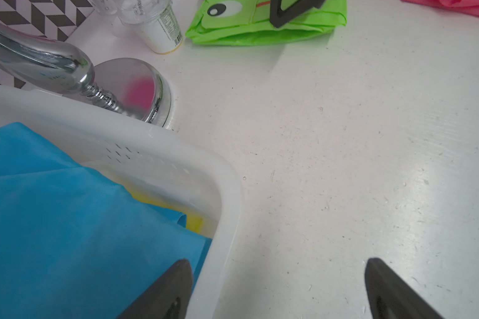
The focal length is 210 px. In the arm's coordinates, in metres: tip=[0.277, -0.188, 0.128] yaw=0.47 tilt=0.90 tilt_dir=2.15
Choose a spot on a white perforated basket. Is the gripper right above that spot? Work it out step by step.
White perforated basket: pixel (229, 179)
Where the gripper would land: (276, 248)
Gap right in the image ≈ -0.022 m
Gap up in the image ≈ 0.040 m
Image right, in the arm's axes = (cos(yaw), sin(yaw)) = (cos(0.47), sin(0.47)) = (0.892, 0.453)
Image up, in the arm's axes = (-sin(yaw), cos(yaw)) = (-0.453, 0.892)
Move = gap right · image right + gap up · image up = -0.022 · (0.892, 0.453) + 0.040 · (-0.453, 0.892) = (-0.038, 0.026) m
Goal = tip + move = (0.277, -0.188) + (-0.038, 0.026) = (0.239, -0.162) m
Distance to move = √((-0.038)² + 0.026²) = 0.046 m
Lined up (within 0.02 m)? 0.046 ≥ 0.02, so no
